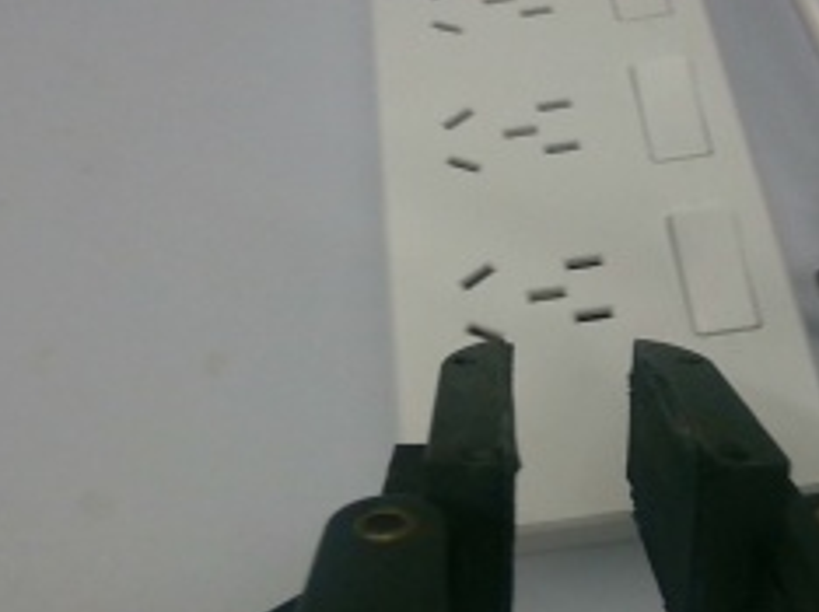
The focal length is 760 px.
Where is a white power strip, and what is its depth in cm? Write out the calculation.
Position in the image: (582, 239)
Endpoints: (388, 265), (755, 175)
Size in the image = sqrt((755 - 388)^2 + (265 - 175)^2) = 378 px
True size ≈ 8.3 cm
Distance = focal length * true size / size in the image = 760 * 8.3 / 378 = 16.7 cm
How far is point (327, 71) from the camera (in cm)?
22.5
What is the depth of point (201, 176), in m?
0.214
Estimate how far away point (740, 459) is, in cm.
7.7
